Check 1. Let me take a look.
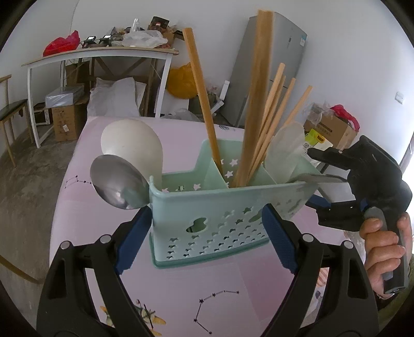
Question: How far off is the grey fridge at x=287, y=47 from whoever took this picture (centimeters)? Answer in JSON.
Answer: {"estimate_cm": 134.6}

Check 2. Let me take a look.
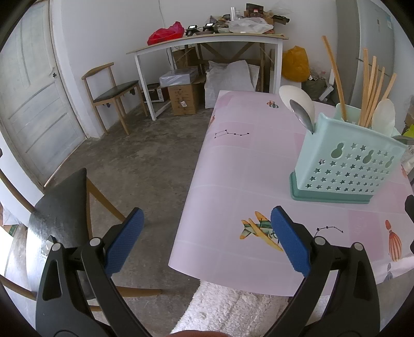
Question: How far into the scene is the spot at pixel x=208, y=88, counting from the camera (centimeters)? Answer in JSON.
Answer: {"estimate_cm": 135.4}

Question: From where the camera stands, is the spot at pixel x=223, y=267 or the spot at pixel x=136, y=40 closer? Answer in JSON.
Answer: {"estimate": "spot at pixel x=223, y=267"}

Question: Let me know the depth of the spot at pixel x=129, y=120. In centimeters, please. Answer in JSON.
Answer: {"estimate_cm": 156.7}

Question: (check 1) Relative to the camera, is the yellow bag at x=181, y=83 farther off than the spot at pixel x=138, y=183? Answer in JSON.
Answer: {"estimate": true}

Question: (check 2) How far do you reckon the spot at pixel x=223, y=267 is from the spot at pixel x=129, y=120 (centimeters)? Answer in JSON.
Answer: {"estimate_cm": 177.3}

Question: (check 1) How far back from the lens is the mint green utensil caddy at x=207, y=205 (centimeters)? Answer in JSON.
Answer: {"estimate_cm": 9.5}

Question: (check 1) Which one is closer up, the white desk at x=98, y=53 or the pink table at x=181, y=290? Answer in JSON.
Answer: {"estimate": "pink table"}

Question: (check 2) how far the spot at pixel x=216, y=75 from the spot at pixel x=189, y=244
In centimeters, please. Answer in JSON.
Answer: {"estimate_cm": 144.1}

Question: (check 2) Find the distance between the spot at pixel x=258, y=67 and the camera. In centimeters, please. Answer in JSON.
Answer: {"estimate_cm": 128.3}

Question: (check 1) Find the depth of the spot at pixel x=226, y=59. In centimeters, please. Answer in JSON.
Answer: {"estimate_cm": 186.3}

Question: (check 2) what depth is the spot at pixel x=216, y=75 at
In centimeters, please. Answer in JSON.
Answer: {"estimate_cm": 129.3}

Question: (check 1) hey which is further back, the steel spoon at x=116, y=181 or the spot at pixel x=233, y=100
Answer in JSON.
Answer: {"estimate": "spot at pixel x=233, y=100"}

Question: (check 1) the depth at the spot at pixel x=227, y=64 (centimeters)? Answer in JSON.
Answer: {"estimate_cm": 190.8}

